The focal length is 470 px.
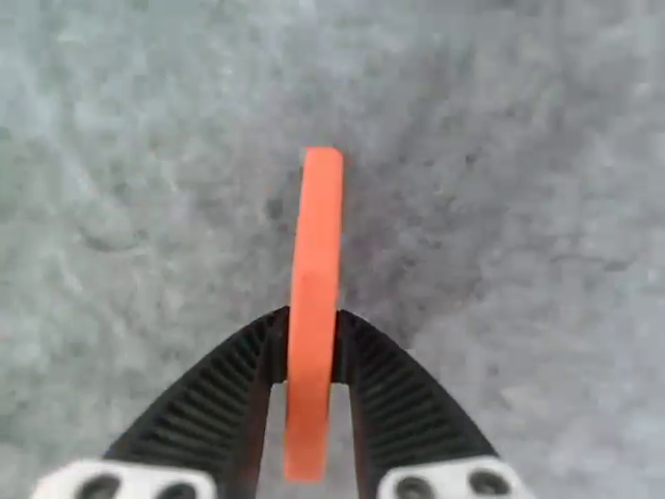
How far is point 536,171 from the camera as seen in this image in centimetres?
13.9

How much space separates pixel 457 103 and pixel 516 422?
0.106 meters

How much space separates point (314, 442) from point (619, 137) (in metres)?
0.120

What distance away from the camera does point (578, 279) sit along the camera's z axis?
5.82 inches

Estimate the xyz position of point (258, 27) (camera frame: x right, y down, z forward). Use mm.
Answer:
(-18, -56, 124)

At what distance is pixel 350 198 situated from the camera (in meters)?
0.137

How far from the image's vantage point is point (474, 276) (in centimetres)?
14.5

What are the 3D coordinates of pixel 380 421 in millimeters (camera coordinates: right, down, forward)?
(10, 34, 91)

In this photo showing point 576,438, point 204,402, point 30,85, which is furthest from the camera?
point 576,438

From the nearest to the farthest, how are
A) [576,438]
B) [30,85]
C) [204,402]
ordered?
[204,402] < [30,85] < [576,438]

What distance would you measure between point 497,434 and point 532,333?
3.7cm

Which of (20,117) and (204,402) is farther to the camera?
(20,117)

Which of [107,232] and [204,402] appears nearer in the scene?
[204,402]

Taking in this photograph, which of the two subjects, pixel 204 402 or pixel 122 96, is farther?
pixel 122 96

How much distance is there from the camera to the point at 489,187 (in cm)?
13.9

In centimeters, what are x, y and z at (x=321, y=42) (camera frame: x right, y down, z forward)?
(-0.2, -5.4, 12.6)

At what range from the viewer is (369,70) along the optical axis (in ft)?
0.422

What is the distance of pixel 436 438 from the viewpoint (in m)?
0.086

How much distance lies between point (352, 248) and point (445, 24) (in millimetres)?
66

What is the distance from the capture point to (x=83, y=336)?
0.462 ft

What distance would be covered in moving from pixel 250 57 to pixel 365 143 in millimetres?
38

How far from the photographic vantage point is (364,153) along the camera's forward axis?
134 millimetres

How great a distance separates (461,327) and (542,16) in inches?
3.62
